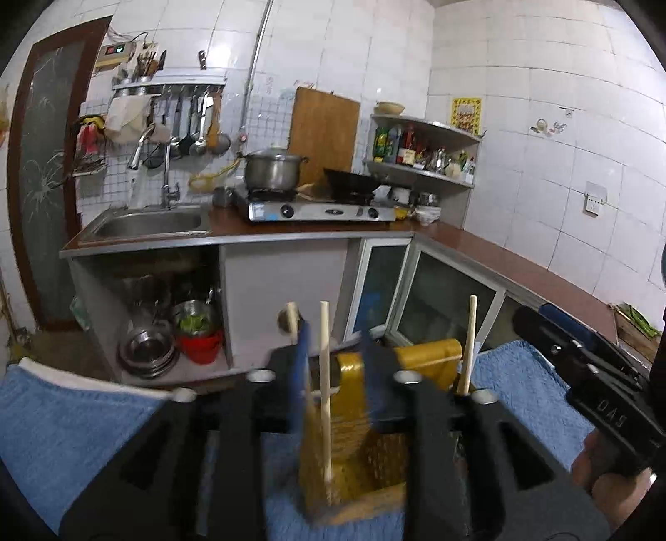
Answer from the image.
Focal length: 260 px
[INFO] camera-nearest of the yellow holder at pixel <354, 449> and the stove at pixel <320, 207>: The yellow holder
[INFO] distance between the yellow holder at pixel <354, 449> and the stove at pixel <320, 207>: 35.8 in
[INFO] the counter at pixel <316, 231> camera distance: 37.6 in
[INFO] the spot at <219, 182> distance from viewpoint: 46.5 in
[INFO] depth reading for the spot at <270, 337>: 45.1 in
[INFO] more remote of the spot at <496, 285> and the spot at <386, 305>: The spot at <386, 305>
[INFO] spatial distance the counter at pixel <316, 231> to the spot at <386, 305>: 25.8 in
